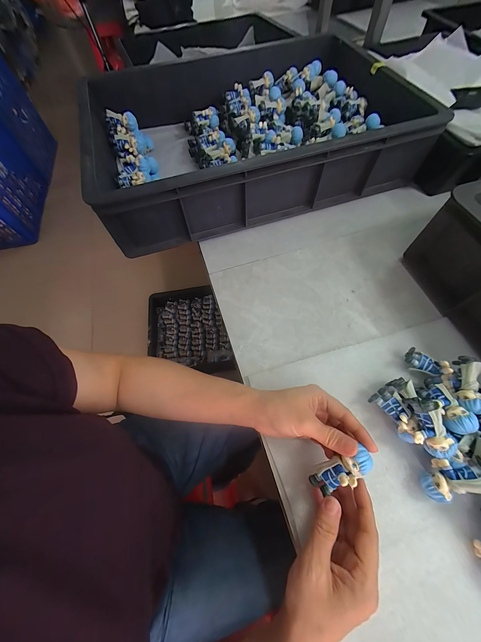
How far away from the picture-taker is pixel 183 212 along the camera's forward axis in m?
0.37

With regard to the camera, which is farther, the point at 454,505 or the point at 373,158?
the point at 373,158

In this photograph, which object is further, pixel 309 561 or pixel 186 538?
pixel 186 538

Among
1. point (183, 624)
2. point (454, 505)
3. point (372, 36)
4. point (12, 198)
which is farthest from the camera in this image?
point (12, 198)

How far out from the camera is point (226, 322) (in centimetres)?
36.2

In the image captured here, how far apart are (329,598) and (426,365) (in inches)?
10.26

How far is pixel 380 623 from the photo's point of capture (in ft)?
0.71

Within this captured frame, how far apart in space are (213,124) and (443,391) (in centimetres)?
67.6

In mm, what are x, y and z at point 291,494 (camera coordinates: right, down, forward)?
(57, 193, 262)

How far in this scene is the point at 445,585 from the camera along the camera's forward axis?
226mm

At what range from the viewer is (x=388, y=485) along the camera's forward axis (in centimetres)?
26.2

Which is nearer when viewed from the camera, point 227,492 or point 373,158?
point 373,158

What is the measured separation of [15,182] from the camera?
157.5cm

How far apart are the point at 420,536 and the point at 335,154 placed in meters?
0.50

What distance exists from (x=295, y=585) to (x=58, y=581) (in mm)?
177

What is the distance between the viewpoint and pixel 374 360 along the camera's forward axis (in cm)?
32.5

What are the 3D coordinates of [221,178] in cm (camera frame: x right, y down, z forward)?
(-2.7, -20.5, 33.8)

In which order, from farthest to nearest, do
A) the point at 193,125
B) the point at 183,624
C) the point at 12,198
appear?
the point at 12,198 → the point at 193,125 → the point at 183,624

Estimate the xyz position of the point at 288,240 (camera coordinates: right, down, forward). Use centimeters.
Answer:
(8.9, -14.8, 43.1)

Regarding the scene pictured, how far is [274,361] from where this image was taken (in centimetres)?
33.2

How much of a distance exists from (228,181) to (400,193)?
0.38m

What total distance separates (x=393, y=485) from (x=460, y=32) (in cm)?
102.6

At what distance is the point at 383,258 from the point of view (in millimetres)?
413
